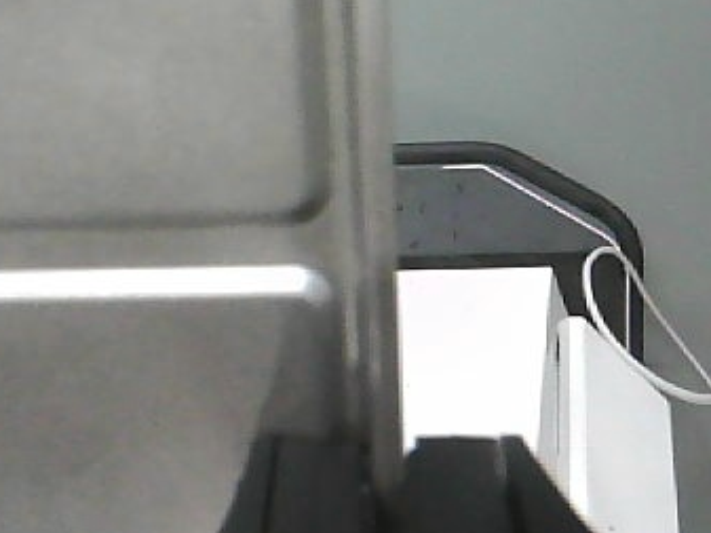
1. How far away from the viewer does point (x=366, y=306) sit? Answer in cm. Use a full sentence.
From the lens, point (x=366, y=306) is about 11.2cm away.
2. Kindly provide the distance between point (x=87, y=462) and point (x=366, y=306). Answer in cm. Use a full sentence.
A straight line from point (x=87, y=462) to point (x=366, y=306) would be 3.4cm long.
3. Depth reading at point (x=319, y=308)? Answer in cm. Use a full sentence.
The camera sees point (x=319, y=308) at a depth of 10.3cm.
4. How far back from the lens is point (x=15, y=348)? Answer in cm. Use a full sentence.
The scene depth at point (x=15, y=348) is 10.7cm.
5. Could you tell me how far apart point (x=15, y=348) and point (x=252, y=192) really are? Answer in cm. Use a full sentence.
The 3D distance between point (x=15, y=348) and point (x=252, y=192) comes to 3.1cm.
6. Estimate how far point (x=296, y=255) lies from point (x=319, y=308) in the physical scene. Answer in cm. Use a full sentence.
Point (x=319, y=308) and point (x=296, y=255) are 0.6cm apart.
